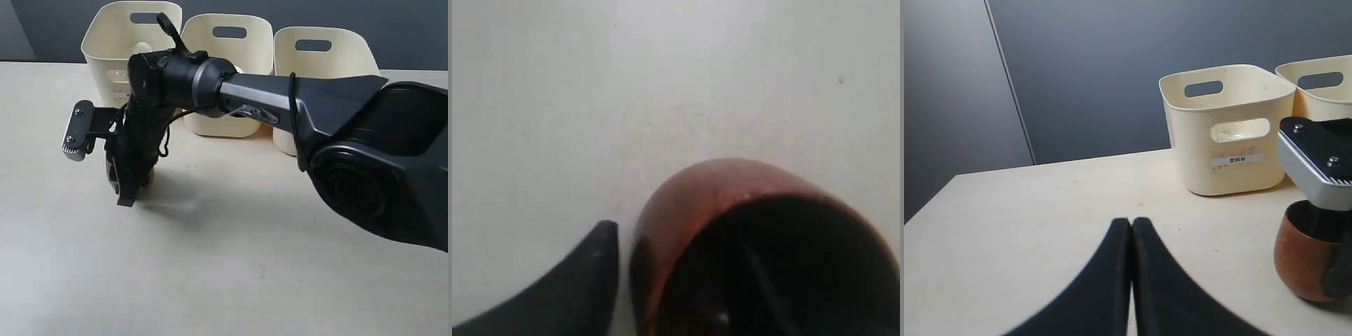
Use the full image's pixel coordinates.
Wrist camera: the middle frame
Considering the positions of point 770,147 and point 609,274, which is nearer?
point 609,274

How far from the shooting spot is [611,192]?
0.15m

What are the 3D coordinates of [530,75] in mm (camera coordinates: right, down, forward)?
(-64, -34, 152)

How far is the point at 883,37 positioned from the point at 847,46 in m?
0.02

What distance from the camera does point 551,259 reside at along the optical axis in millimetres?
149

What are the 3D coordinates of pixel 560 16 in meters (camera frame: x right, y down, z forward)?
(-0.051, -0.061, 0.156)

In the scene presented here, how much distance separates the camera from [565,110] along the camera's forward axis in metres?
0.15

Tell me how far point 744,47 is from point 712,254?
0.10m

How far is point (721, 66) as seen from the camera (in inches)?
6.46

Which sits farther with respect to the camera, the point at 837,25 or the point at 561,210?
the point at 837,25

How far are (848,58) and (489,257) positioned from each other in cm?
18.9

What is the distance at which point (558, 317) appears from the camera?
0.209 ft

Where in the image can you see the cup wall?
(732,203)

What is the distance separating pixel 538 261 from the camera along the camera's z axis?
0.486ft

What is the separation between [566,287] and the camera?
7.6cm

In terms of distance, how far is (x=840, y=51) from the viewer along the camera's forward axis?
17.3cm

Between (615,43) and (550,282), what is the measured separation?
0.11 meters

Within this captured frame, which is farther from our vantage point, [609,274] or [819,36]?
[819,36]
